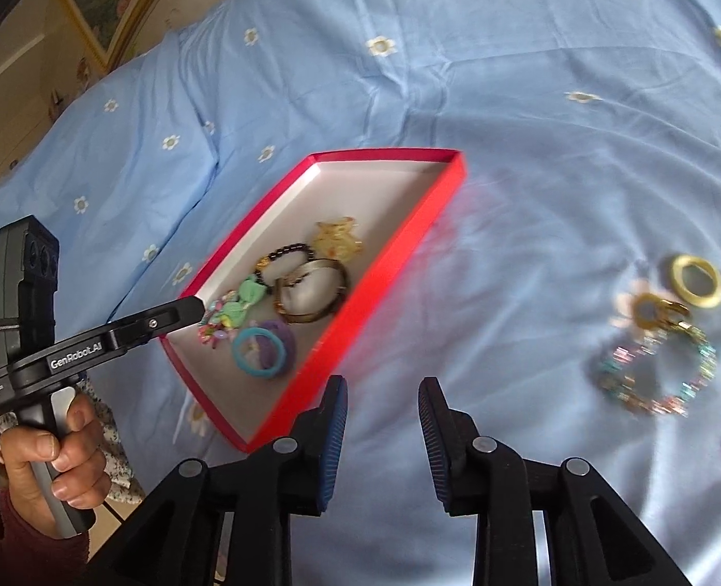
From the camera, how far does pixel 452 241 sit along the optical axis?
223mm

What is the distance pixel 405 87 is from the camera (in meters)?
0.435

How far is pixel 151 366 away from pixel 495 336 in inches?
16.70

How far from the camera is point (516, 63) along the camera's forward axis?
1.087 ft

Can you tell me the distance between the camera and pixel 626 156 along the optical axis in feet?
0.587

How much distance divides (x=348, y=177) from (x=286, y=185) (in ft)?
0.262

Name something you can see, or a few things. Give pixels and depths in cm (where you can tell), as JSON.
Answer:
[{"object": "teal ring", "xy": [257, 357]}, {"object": "crystal bead bracelet", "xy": [656, 372]}, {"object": "box", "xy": [402, 238], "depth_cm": 21.7}, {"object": "yellow ring", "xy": [697, 279]}]

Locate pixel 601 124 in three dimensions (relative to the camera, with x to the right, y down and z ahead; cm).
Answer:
(23.9, -17.4, 21.8)

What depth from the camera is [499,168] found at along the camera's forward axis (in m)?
0.260

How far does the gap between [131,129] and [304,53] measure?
1.836 feet

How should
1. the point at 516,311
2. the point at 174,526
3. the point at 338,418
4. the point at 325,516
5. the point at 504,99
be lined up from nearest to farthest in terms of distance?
the point at 174,526 → the point at 338,418 → the point at 325,516 → the point at 516,311 → the point at 504,99

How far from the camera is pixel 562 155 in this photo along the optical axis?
0.222 metres

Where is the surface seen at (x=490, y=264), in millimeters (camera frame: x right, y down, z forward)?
(83, -19, 193)

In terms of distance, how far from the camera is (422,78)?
41.5 centimetres

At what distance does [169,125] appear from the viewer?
2.240 ft

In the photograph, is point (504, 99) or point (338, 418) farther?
point (504, 99)

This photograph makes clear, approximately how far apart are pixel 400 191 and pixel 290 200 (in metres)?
0.151

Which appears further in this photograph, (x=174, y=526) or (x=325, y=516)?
(x=325, y=516)
